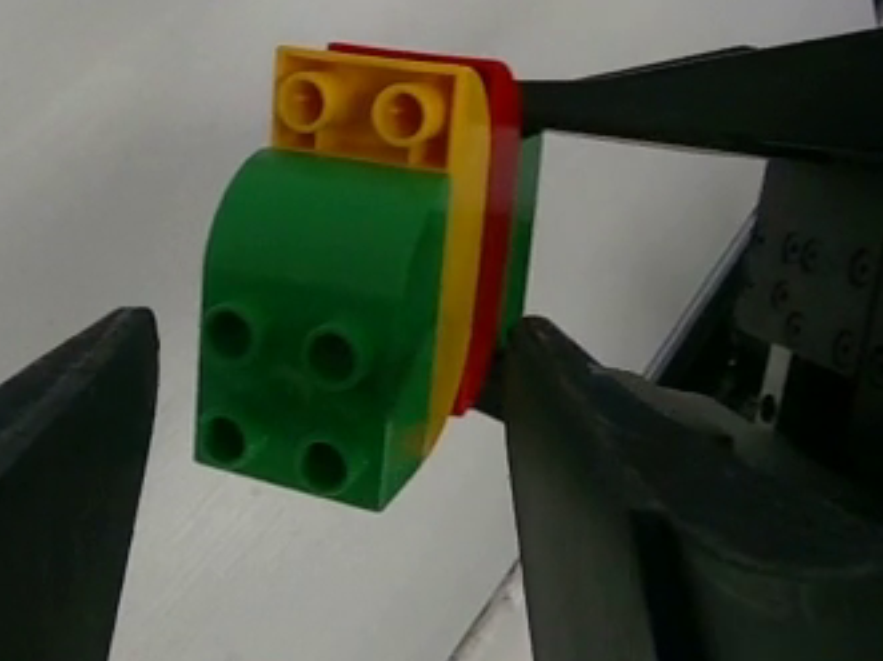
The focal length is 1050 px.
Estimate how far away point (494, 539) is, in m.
0.462
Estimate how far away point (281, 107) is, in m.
0.160
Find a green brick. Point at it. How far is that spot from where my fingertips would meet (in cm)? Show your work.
Where the fingertips would meet: at (324, 335), depth ≈ 14.9 cm
Green brick: at (324, 267), depth ≈ 14.8 cm
Ahead = object depth − fingertip depth = 14.8 − 14.9 = -0.1 cm
Right of the fingertips ≈ 0.0 cm
Down from the fingertips ≈ -1.0 cm
Distance = √(ahead² + right² + down²) = √((-0.1)² + 0.0² + (-1.0)²) = 1.0 cm
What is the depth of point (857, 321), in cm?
18.5
